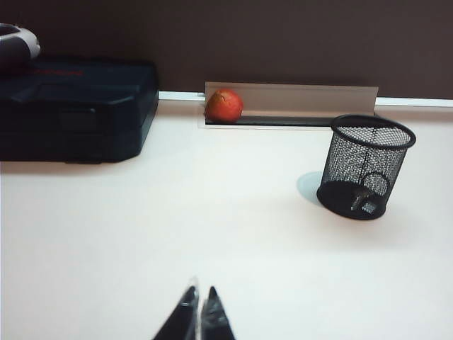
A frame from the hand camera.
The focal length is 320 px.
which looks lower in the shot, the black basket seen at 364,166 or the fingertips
the fingertips

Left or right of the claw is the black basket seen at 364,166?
right

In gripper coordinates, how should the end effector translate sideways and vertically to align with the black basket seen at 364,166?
right 149 mm, down 85 mm

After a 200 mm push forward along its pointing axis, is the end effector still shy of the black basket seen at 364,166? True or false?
true

